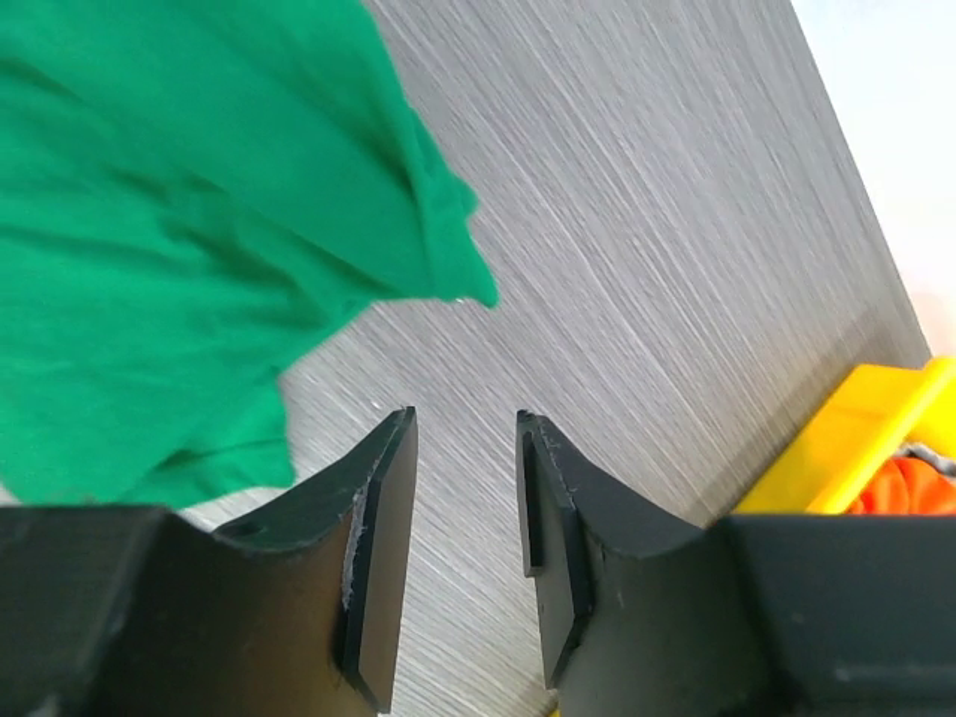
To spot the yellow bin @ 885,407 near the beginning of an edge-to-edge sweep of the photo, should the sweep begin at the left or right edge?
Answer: right
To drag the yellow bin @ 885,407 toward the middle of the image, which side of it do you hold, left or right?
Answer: left
